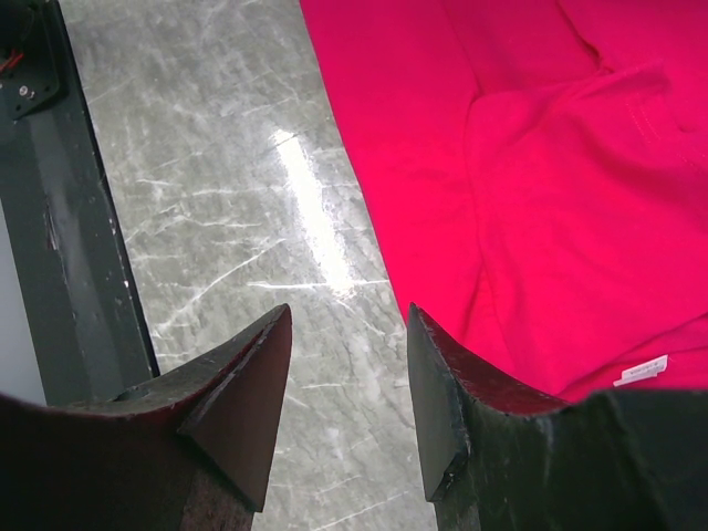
Query: Is the red cloth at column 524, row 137 leftward or rightward of the gripper?
Result: Right.
Query: I need the approach-axis distance from the fingertips to the red cloth.
Result: 17.6 centimeters.
